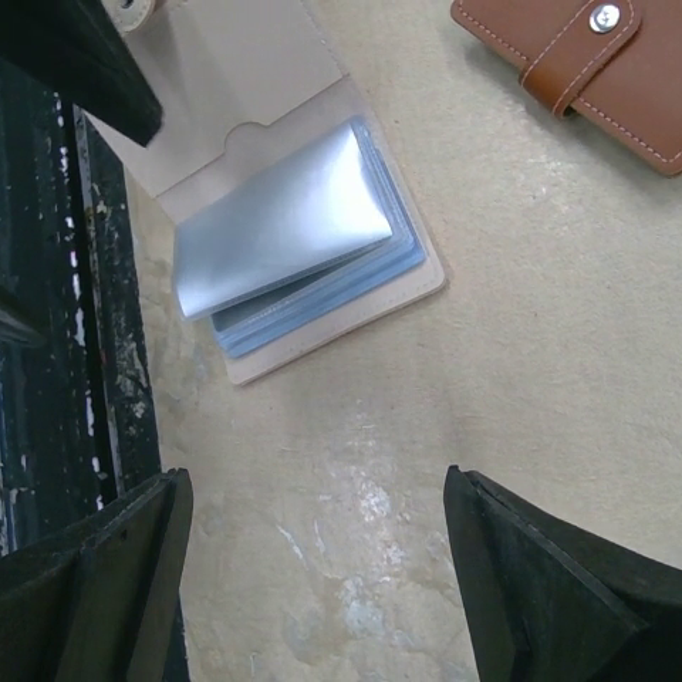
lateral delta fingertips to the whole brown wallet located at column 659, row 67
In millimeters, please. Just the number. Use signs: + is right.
111
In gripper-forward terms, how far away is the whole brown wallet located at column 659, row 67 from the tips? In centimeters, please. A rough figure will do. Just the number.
12
